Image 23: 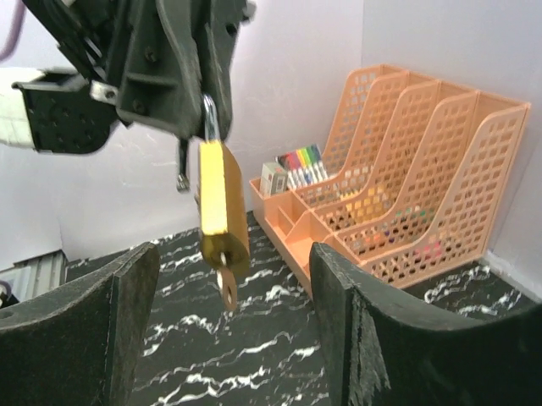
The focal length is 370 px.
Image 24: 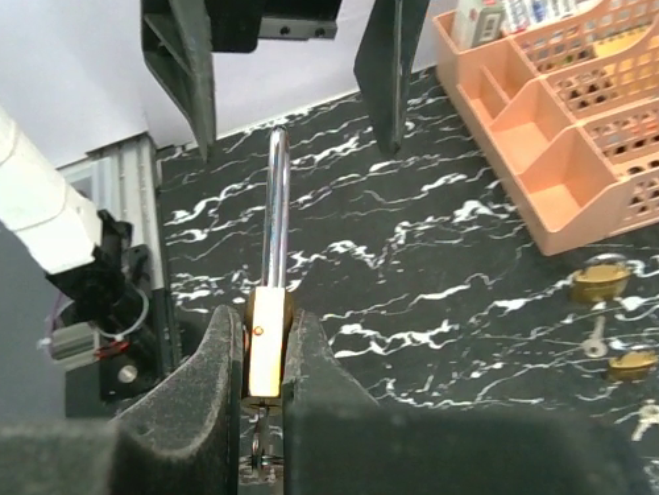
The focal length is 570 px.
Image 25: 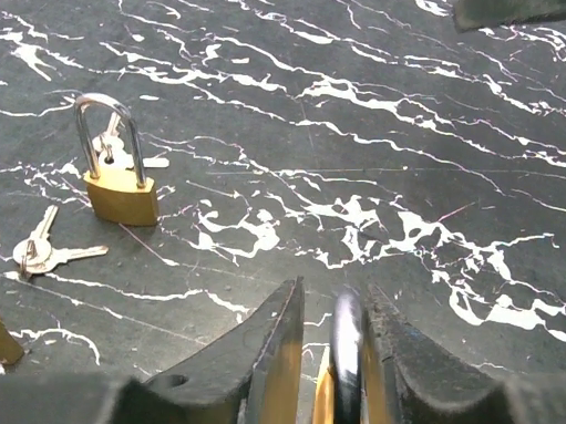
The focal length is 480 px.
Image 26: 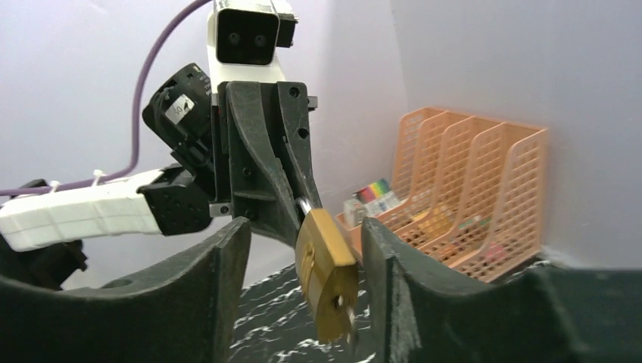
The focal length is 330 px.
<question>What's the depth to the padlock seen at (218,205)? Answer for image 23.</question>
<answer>0.128 meters</answer>
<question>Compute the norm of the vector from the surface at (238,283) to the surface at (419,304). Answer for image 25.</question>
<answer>0.089 meters</answer>
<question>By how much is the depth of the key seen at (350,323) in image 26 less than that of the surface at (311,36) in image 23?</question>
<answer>0.622 meters</answer>
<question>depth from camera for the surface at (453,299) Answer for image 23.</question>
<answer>0.591 meters</answer>
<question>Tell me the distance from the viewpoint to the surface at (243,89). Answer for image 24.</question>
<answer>0.816 meters</answer>
